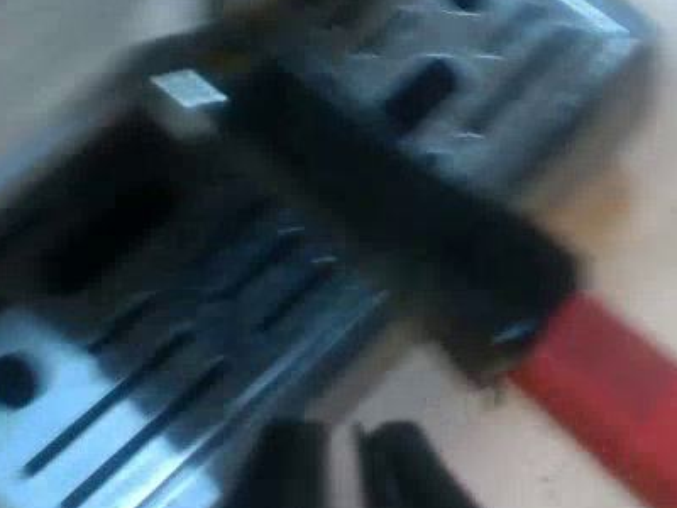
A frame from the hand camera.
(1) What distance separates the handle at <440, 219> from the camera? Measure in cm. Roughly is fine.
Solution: 19 cm, roughly.
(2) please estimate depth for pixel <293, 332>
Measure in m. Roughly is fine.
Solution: 0.33 m, roughly.
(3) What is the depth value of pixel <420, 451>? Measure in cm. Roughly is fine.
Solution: Its depth is about 11 cm.
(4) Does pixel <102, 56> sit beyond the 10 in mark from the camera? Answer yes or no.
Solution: no
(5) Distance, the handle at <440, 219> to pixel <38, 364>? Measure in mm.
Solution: 166 mm
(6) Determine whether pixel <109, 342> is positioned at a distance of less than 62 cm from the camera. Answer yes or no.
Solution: yes
